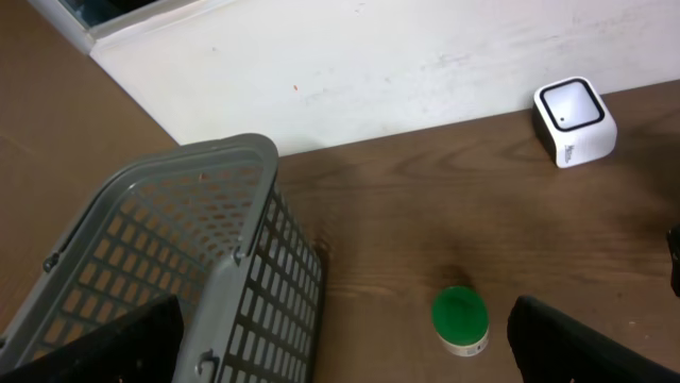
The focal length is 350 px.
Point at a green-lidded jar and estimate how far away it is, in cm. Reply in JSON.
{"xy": [459, 309], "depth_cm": 41.4}
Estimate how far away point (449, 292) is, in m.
0.43
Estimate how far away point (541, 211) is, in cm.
53.5
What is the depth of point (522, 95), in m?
0.64
